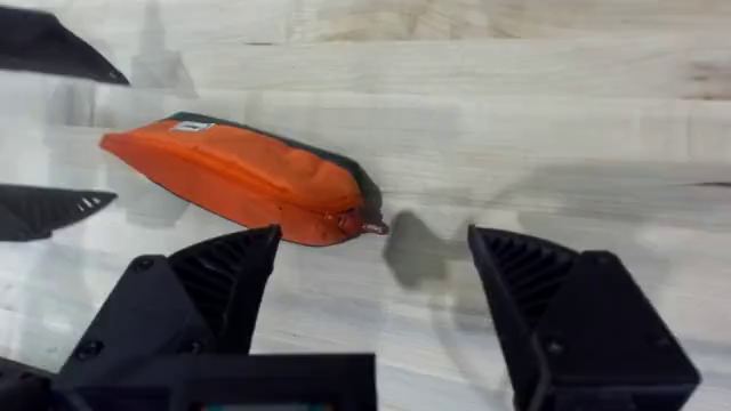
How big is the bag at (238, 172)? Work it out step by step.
True span ≈ 22.0 cm
Opposite edges: (121, 133), (380, 220)
Span in the image = √((380 − 121)² + (220 − 133)²) = 273 px
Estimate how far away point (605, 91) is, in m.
0.315
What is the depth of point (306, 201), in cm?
30.1
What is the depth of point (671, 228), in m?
0.302
